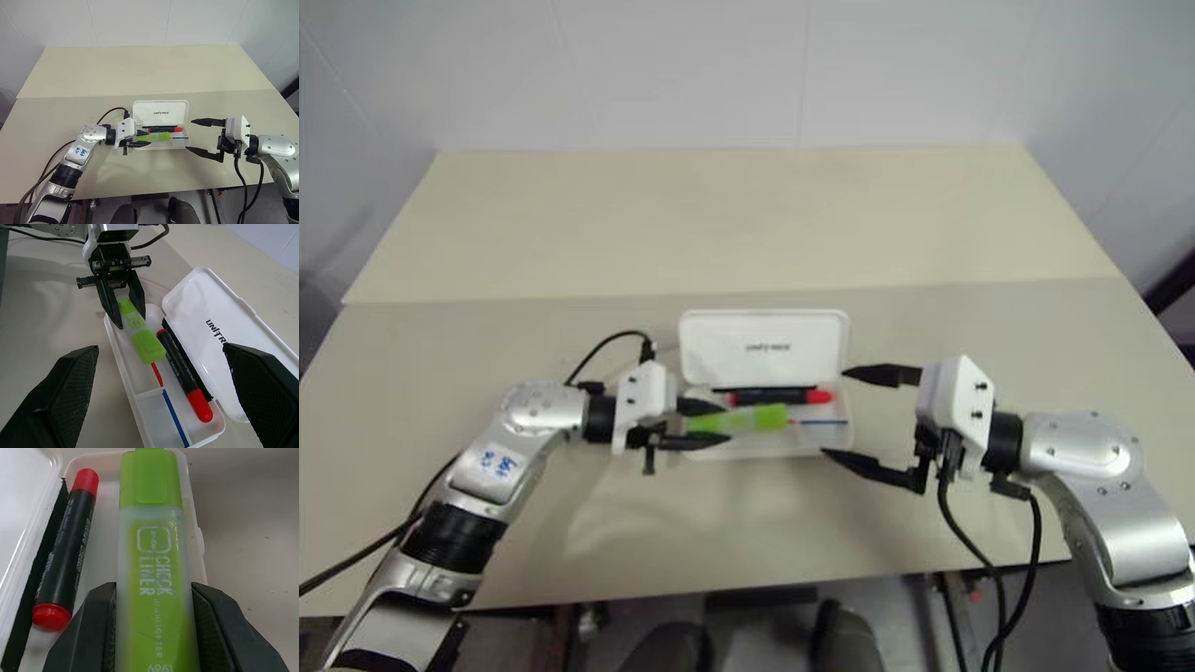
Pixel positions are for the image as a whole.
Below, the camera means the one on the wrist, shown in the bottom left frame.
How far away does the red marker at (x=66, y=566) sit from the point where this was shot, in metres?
The red marker at (x=66, y=566) lies at roughly 0.14 metres from the camera.
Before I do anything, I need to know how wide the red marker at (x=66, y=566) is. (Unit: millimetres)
The red marker at (x=66, y=566) is approximately 16 millimetres in width.
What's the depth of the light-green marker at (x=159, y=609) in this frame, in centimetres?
The camera sees the light-green marker at (x=159, y=609) at a depth of 8 centimetres.
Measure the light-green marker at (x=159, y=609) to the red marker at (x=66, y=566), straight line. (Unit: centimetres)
The actual distance between the light-green marker at (x=159, y=609) and the red marker at (x=66, y=566) is close to 7 centimetres.
